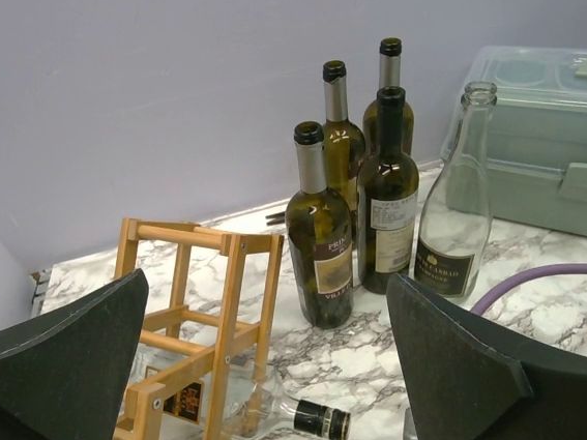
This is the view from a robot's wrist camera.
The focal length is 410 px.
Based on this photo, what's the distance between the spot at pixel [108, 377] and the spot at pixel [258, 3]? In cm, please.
I'd say 58.0 centimeters.
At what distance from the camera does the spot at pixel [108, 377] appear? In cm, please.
That's 11.4 centimeters.
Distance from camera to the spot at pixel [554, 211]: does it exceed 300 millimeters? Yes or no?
yes
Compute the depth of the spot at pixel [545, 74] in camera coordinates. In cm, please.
Its depth is about 59.1 centimeters.
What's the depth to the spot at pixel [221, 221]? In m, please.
Roughly 0.763 meters from the viewpoint.
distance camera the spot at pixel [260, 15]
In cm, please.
Its depth is about 58.7 centimeters.
